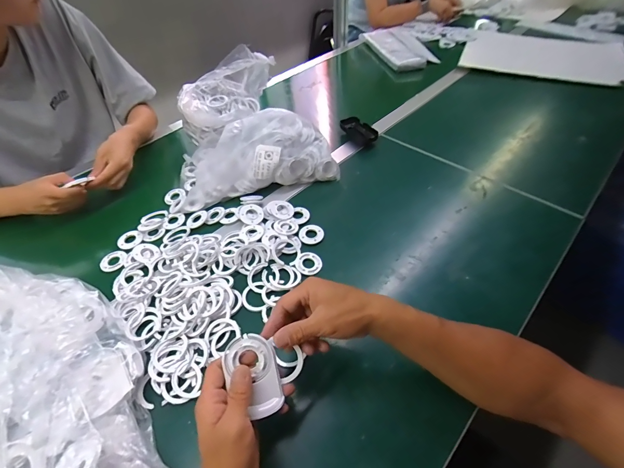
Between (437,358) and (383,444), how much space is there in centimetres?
11.8

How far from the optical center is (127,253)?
0.564 m

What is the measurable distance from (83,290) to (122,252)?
0.102 metres

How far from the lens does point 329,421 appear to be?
388 millimetres

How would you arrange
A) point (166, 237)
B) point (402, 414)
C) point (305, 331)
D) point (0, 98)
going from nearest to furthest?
point (305, 331), point (402, 414), point (166, 237), point (0, 98)

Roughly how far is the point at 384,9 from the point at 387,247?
126.6cm

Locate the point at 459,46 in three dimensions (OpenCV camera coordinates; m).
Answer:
(0.548, -0.694, 1.155)

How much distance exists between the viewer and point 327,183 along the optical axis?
0.667m

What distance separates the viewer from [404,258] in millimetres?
530

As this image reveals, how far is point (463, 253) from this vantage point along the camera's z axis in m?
0.522

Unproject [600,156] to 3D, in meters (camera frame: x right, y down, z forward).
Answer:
(0.636, -0.170, 0.686)

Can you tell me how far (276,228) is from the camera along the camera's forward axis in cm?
56.8

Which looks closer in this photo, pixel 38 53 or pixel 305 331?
pixel 305 331

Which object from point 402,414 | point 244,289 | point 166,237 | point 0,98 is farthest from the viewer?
point 0,98

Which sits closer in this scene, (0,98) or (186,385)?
(186,385)

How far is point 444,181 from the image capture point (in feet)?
2.117

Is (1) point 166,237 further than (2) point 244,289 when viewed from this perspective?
Yes

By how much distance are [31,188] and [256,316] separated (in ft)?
1.647

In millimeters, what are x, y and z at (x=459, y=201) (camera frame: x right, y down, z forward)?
(287, -63, 605)

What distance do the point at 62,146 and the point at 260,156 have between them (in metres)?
0.532

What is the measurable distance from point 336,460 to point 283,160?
0.491 meters

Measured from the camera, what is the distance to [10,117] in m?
0.661

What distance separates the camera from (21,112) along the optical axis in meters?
0.666
